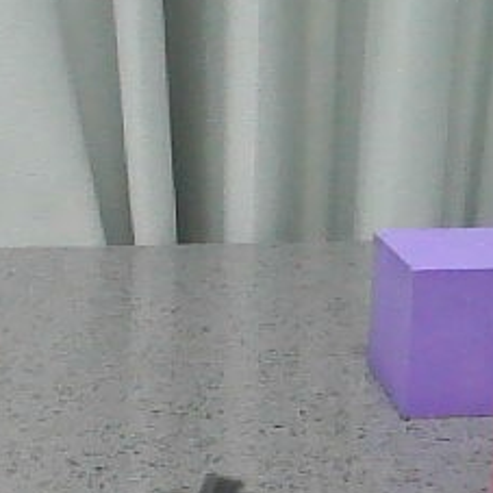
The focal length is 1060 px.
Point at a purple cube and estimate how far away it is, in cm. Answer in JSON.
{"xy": [472, 302], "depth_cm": 39.3}
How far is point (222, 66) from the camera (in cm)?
63.4
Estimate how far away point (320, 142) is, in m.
0.668
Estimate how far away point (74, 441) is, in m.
0.391
